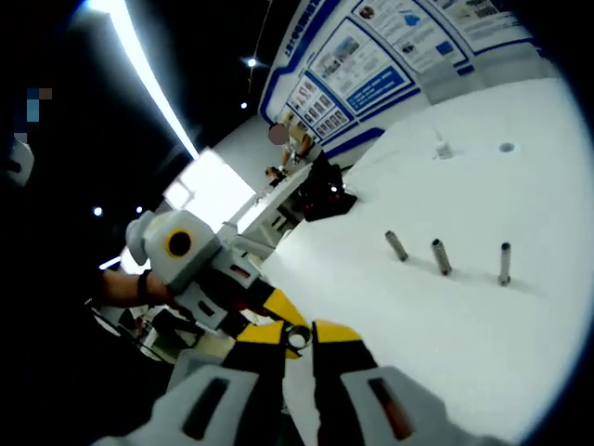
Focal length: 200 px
**Can you tell me whether the spot at (x=340, y=257) or the spot at (x=255, y=119) is closer to the camera? Reply in plain English.**
Comparing the spot at (x=340, y=257) and the spot at (x=255, y=119), the smaller distance from the camera belongs to the spot at (x=340, y=257).

**Estimate the camera's range to the spot at (x=232, y=185). Answer in meters. Roughly is fine. Reply in plain English.**
The spot at (x=232, y=185) has a depth from the camera of 4.2 m.

**What's the range from the camera to the spot at (x=268, y=226)? Answer in meters. Roughly is fine. Reply in plain English.**
The camera sees the spot at (x=268, y=226) at a depth of 2.4 m.

**Depth order question: does the spot at (x=359, y=264) come after the spot at (x=186, y=153) going away from the camera? Return a boolean.**
False

**What's the length of the vector from the spot at (x=340, y=257) to the spot at (x=255, y=119)? Answer in meters. Roughly is fine. Reply in plain English.**
From the spot at (x=340, y=257) to the spot at (x=255, y=119) it is 5.0 m.

**How far is the spot at (x=166, y=163) from me, looking through this camera? Answer in meters. Roughly is fine. Reply in plain English.**
Measured from the camera, the spot at (x=166, y=163) is 3.4 m away.

